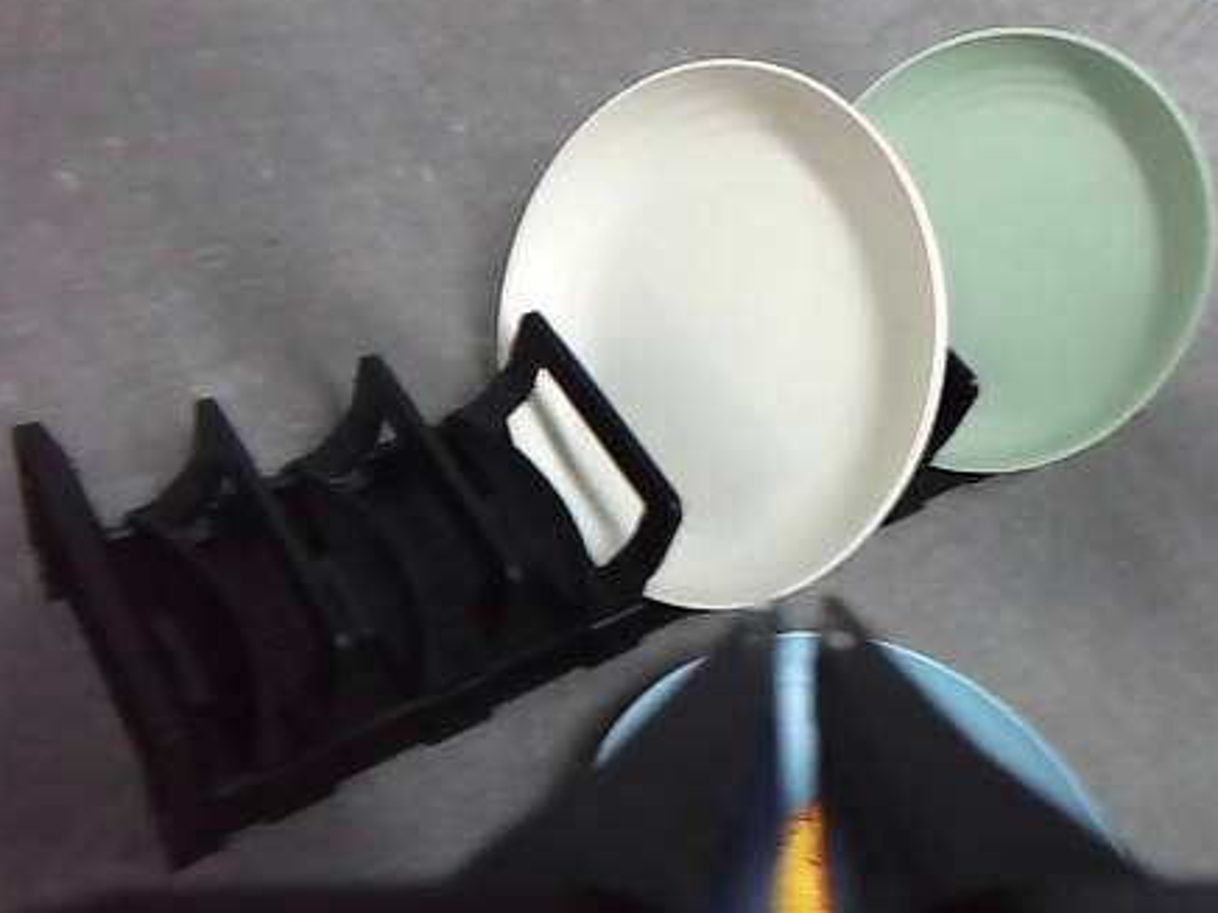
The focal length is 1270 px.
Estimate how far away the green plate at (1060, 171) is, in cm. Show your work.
Actual size ≈ 18.7 cm
Opposite edges: (1009, 28), (1099, 440)
Apparent size = √((1099 - 1009)² + (440 - 28)²) = 422 px
Depth = focal length × actual size / apparent size = 1270 × 18.7 / 422 = 56.3 cm
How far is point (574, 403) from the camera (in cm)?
47.2
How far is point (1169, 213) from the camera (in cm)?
53.8
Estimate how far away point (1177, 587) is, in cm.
59.2
